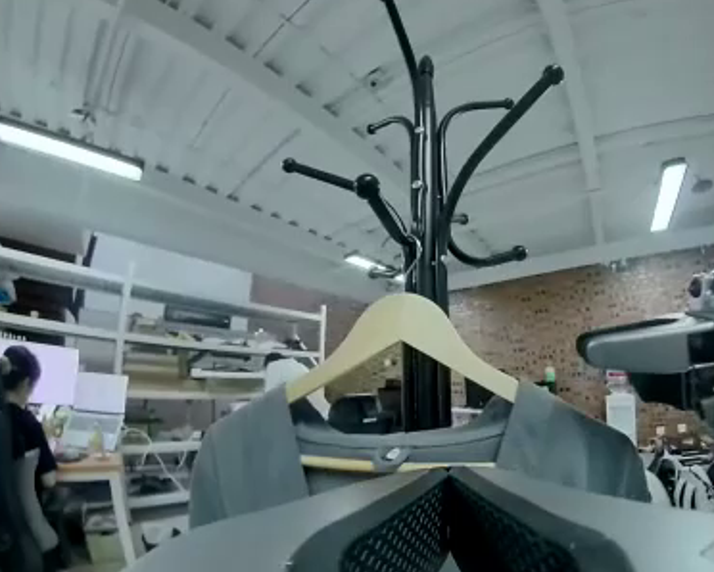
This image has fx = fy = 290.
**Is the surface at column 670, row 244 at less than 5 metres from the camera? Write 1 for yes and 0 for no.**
1

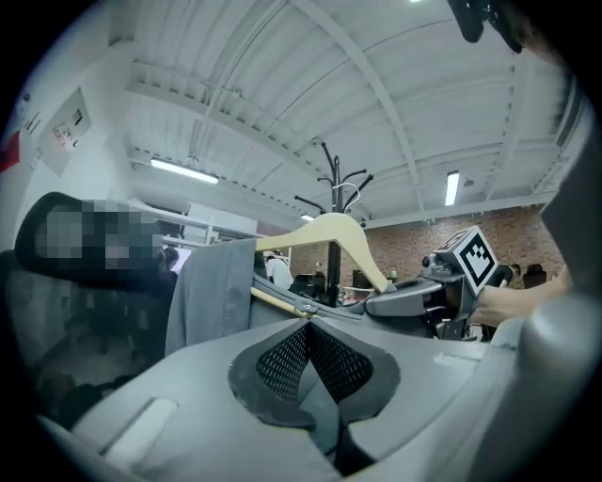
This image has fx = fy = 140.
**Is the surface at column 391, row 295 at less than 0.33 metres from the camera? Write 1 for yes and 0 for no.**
1

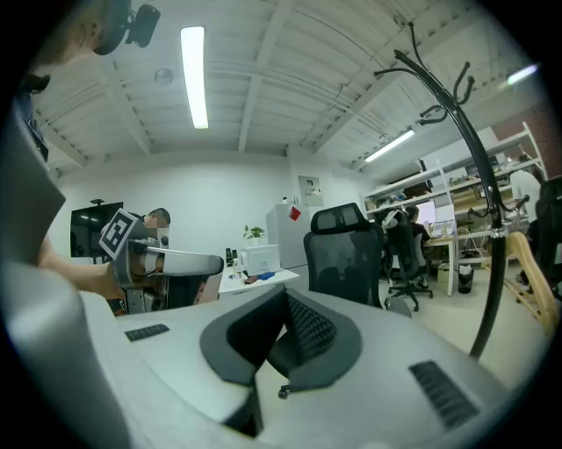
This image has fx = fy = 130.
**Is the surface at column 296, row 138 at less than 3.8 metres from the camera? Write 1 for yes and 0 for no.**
1

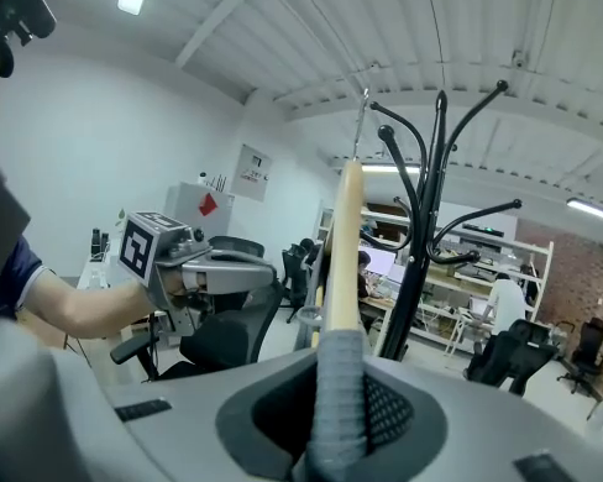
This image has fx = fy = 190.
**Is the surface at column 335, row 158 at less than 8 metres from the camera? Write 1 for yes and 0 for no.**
1

